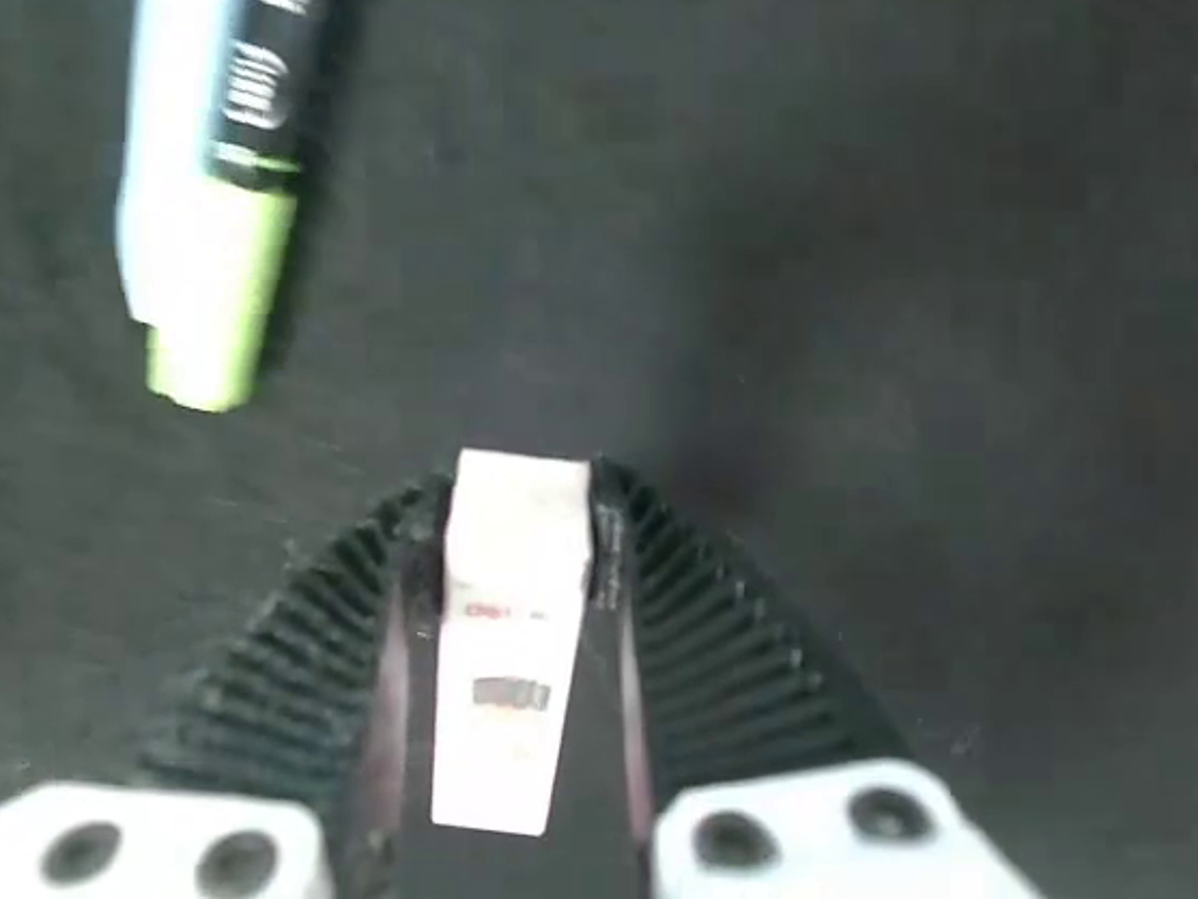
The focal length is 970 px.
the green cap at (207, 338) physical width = 1.6 centimetres
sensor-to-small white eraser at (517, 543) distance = 12.2 centimetres
